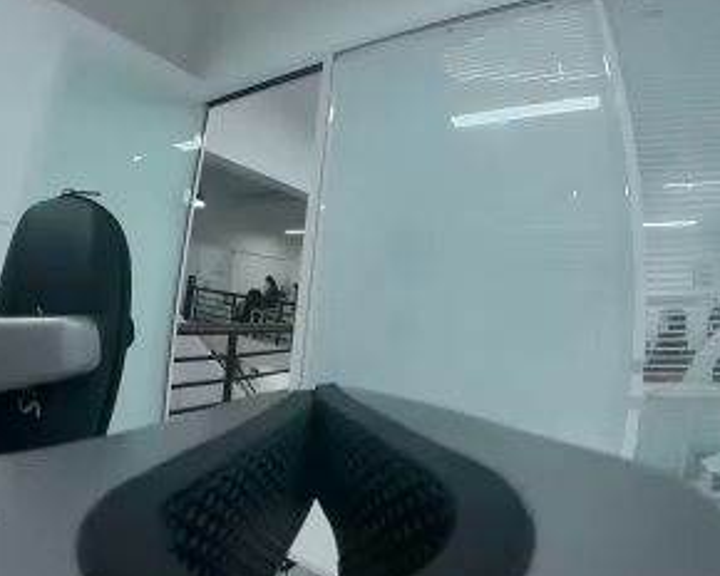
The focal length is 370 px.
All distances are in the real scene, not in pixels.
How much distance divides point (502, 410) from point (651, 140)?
0.884 m

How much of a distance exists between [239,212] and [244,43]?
1263 millimetres

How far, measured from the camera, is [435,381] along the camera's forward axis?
3.932ft

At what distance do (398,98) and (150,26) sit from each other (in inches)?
63.32

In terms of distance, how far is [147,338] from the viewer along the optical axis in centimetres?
177.3

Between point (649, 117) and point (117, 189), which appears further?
point (117, 189)

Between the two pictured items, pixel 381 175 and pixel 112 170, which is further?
pixel 112 170

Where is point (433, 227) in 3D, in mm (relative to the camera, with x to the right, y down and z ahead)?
(243, -194, 1220)

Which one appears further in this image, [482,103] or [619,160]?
[482,103]

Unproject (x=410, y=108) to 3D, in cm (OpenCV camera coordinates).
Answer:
(20.0, -64.7, 126.3)

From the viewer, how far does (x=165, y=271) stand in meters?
1.813

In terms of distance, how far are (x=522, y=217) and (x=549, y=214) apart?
0.264 feet

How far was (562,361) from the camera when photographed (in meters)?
1.027

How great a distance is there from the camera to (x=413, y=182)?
125.4 cm

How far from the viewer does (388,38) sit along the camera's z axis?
130.3 centimetres

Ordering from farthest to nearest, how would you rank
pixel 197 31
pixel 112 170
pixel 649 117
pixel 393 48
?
pixel 197 31 → pixel 112 170 → pixel 393 48 → pixel 649 117

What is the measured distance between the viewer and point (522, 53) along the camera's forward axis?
3.507 ft

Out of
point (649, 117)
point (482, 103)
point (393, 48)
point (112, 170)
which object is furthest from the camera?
point (112, 170)

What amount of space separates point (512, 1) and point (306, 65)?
3.029 feet

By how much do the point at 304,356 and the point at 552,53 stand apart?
4.531ft

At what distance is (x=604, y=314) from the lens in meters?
0.977

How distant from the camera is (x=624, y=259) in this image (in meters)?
0.952

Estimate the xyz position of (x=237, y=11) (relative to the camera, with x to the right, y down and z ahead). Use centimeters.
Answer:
(-72.4, -166.6, 178.7)
